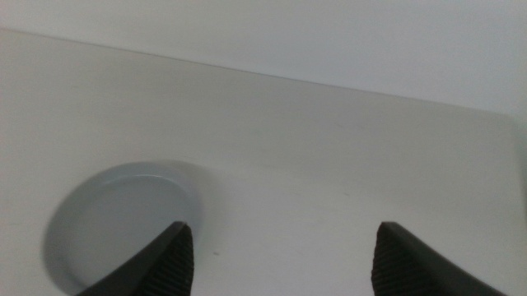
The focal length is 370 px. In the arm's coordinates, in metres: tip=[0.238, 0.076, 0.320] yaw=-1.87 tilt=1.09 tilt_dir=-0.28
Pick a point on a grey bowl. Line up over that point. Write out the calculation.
Grey bowl: pixel (116, 215)
Going straight down, the gripper lands: below the picture
Offset right in the picture: about -0.210 m
Offset up in the picture: about 0.204 m
Picture right, in the arm's axes = (cos(yaw), sin(yaw)) = (cos(-1.87), sin(-1.87)) = (-0.295, -0.956)
Picture up, in the arm's axes = (-sin(yaw), cos(yaw)) = (0.956, -0.295)
Move = offset right * picture right + offset up * picture up = -0.210 * (-0.295, -0.956) + 0.204 * (0.956, -0.295) = (0.257, 0.141) m
Target = tip + move = (0.238, 0.076) + (0.257, 0.141) = (0.495, 0.217) m
Length of the move = sqrt(0.257^2 + 0.141^2) = 0.293 m
Lined up to begin with (within 0.02 m)? 0.293 >= 0.02, so no
